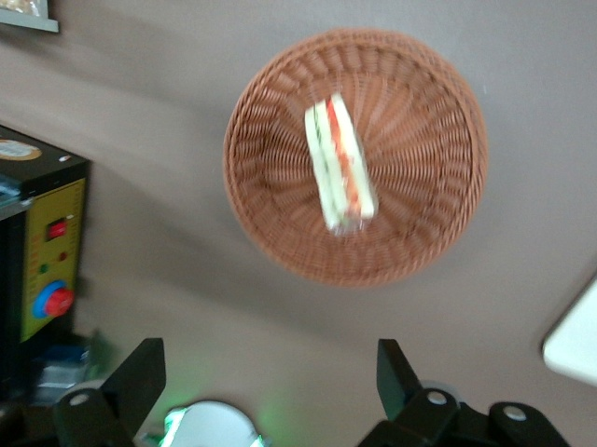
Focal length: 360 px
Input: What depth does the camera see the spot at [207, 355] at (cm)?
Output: 61.8
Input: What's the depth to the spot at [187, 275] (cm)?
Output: 56.0
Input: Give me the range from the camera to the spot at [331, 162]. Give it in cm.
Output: 37.1
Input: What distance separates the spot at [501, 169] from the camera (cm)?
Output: 43.8
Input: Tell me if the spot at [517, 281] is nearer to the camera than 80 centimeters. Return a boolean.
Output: true
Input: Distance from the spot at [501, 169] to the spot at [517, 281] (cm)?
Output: 16.3
